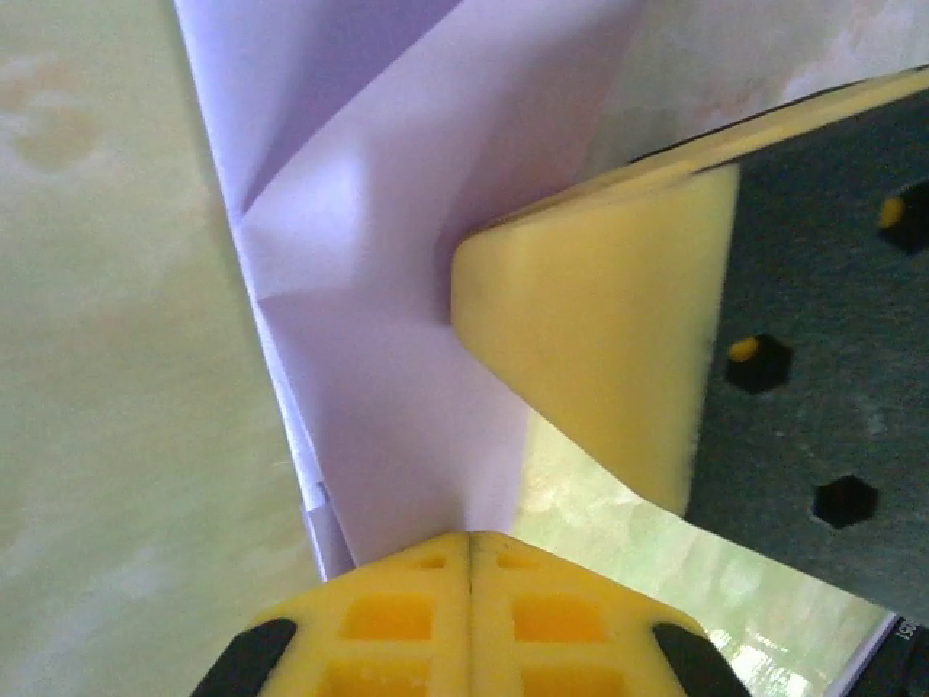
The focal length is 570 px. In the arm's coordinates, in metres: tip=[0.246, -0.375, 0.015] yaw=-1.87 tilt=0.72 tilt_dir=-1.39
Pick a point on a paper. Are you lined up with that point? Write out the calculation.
Paper: pixel (372, 129)
Going straight down, the gripper lands at: (466, 523)
Offset right in the picture ≈ -0.017 m
Offset up in the picture ≈ 0.061 m
Picture right, in the arm's axes = (cos(yaw), sin(yaw)) = (cos(-1.87), sin(-1.87)) = (-0.295, -0.956)
Picture up, in the arm's axes = (-sin(yaw), cos(yaw)) = (0.956, -0.295)
Move = offset right · picture right + offset up · picture up = -0.017 · (-0.295, -0.956) + 0.061 · (0.956, -0.295) = (0.063, -0.002) m
Goal = tip + move = (0.246, -0.375) + (0.063, -0.002) = (0.309, -0.377) m
Length of the move = √(0.063² + (-0.002)²) = 0.063 m
Lined up (within 0.02 m)? 0.063 ≥ 0.02, so no
